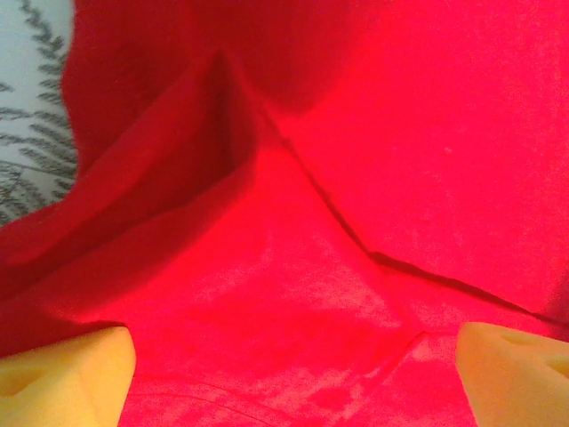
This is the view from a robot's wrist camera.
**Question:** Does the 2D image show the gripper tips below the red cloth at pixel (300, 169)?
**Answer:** yes

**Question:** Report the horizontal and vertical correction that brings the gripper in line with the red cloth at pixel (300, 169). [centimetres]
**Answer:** right 0.4 cm, then up 2.1 cm

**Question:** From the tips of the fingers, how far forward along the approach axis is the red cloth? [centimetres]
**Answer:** approximately 8.1 cm

